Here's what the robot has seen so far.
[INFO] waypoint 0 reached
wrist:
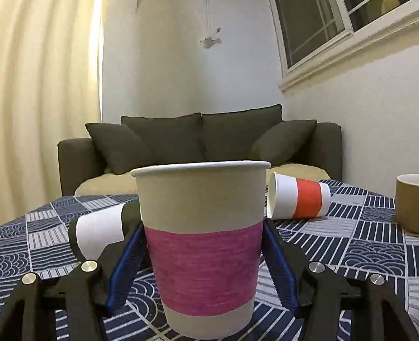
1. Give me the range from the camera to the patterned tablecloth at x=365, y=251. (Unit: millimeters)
188 millimetres
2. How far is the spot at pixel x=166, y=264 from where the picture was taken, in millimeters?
92 millimetres
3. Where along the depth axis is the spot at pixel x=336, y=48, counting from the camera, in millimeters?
777 millimetres
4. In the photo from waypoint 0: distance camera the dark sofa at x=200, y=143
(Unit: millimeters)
1388 millimetres
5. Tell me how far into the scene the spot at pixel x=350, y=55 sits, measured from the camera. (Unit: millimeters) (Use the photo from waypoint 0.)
702 millimetres
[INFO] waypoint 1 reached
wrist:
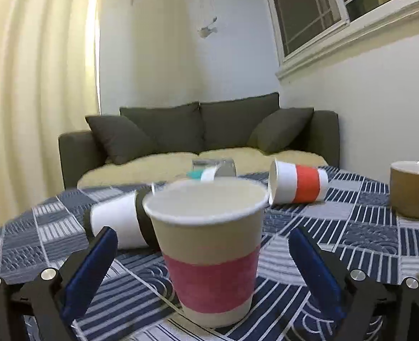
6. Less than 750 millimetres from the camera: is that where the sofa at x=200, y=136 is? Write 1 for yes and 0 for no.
0
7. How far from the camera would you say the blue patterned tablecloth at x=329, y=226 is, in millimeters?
248 millimetres
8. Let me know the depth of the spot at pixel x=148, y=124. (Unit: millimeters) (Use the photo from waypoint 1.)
1317 millimetres
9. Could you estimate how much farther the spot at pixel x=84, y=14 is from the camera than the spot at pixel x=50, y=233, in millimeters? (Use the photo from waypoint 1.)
951 millimetres
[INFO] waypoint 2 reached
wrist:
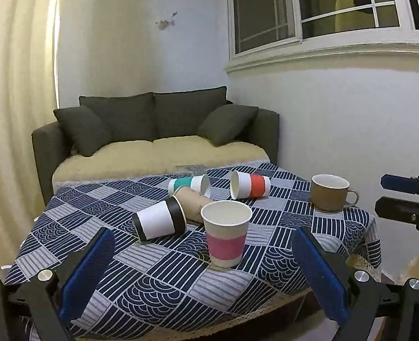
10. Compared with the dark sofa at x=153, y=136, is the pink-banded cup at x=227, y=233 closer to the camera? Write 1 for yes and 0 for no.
1
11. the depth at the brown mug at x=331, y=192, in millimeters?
451 millimetres
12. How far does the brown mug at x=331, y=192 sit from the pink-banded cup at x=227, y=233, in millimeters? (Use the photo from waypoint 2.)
299 millimetres
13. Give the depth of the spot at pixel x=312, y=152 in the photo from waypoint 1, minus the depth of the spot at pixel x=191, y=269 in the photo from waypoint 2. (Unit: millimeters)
690 millimetres
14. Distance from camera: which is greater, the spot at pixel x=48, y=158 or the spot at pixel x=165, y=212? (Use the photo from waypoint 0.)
The spot at pixel x=48, y=158
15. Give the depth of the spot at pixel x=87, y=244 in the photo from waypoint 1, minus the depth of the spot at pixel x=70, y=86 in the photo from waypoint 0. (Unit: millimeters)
-934 millimetres
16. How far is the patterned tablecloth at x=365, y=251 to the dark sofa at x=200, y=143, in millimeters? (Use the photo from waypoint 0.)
1248 millimetres
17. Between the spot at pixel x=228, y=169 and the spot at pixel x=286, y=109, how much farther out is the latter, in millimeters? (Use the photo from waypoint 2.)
341 millimetres
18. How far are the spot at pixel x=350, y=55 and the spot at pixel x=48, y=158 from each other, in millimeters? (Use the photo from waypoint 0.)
1568 millimetres
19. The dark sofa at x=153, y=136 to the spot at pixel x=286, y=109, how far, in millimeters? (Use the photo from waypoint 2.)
884 millimetres
